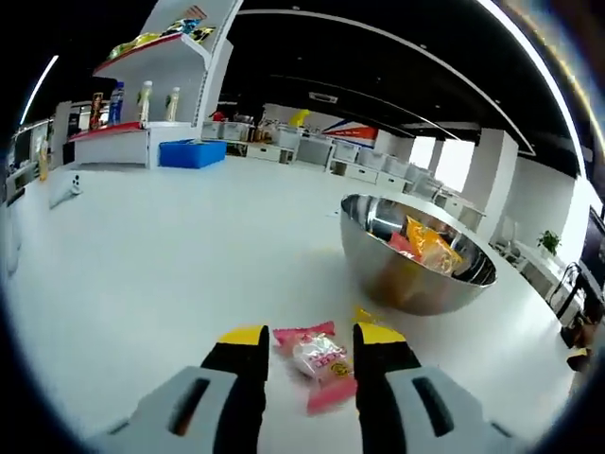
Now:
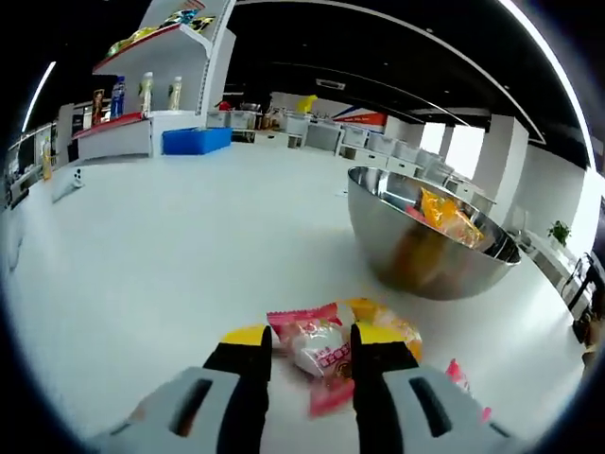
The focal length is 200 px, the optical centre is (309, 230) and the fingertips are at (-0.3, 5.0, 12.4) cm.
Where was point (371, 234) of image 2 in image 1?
[361, 261]
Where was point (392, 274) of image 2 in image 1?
[380, 294]
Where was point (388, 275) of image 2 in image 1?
[377, 294]
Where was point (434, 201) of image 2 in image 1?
[418, 229]
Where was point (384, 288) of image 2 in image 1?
[373, 304]
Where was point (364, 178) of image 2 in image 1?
[355, 206]
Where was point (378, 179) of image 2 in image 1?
[368, 207]
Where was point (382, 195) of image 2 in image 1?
[371, 222]
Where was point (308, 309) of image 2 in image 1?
[304, 326]
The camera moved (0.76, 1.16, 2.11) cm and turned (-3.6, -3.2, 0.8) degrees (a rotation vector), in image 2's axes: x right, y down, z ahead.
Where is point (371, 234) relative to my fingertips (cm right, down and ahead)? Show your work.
Same point in image 1: (361, 261)
Lens distortion: small
Without the rotation = (361, 261) rotated by (3.6, 3.2, -0.8) degrees = (373, 248)
Disparity in y = 248 - 234 = 14 px
Pixels from centre = 248 - 230 = 18 px
Depth = (focal length * move down - pixels from centre * move ahead) / disparity = (200 * 1.16 - 18 * 2.11) / 14 = (232 - 37.98) / 14 = 194.02 / 14 = 13.9 cm
Right of the camera ~ 4.5 cm
Down from the camera ~ 0.3 cm
From the fingertips = (right, down, depth) - fingertips = (4.5, 0.3, 13.9) - (-0.3, 5.0, 12.4) = (4.8, -4.7, 1.5) cm
Between the fingers? no
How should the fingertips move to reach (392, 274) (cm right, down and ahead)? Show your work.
Same point in image 1: (380, 294)
Lens distortion: small
Without the rotation = (380, 294) rotated by (3.6, 3.2, -0.8) degrees = (392, 281)
Disparity in y = 281 - 274 = 7 px, too small to triangulate
Depth by eye ~ 14.3 cm
Right of the camera ~ 6.4 cm
Down from the camera ~ 3.5 cm
From the fingertips = (right, down, depth) - fingertips = (6.4, 3.5, 14.3) - (-0.3, 5.0, 12.4) = (6.7, -1.5, 1.9) cm
Between the fingers? no
